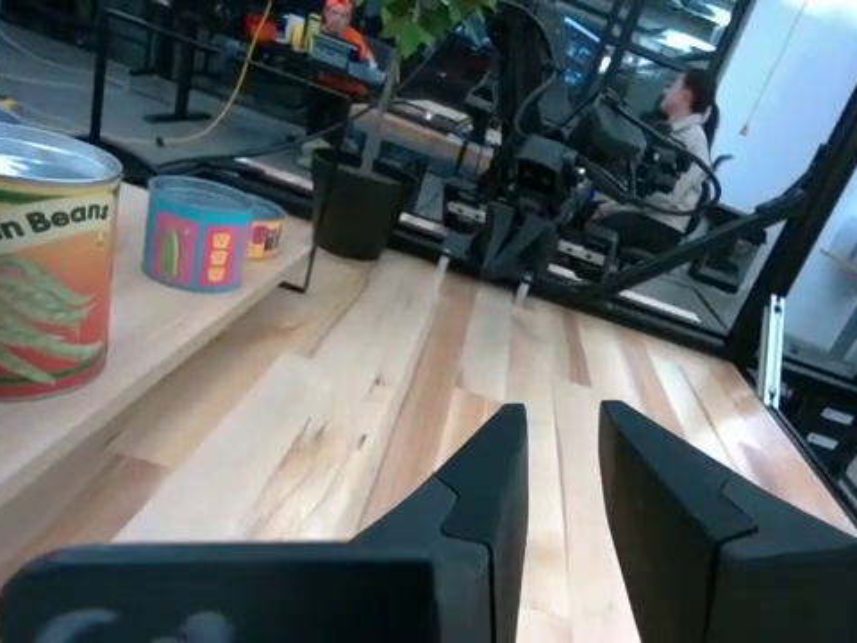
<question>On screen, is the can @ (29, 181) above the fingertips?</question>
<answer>yes</answer>
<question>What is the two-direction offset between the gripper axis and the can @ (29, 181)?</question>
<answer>193 mm left / 33 mm up</answer>
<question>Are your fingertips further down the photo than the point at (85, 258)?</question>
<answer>yes</answer>
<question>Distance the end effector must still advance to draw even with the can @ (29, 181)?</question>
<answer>126 mm</answer>
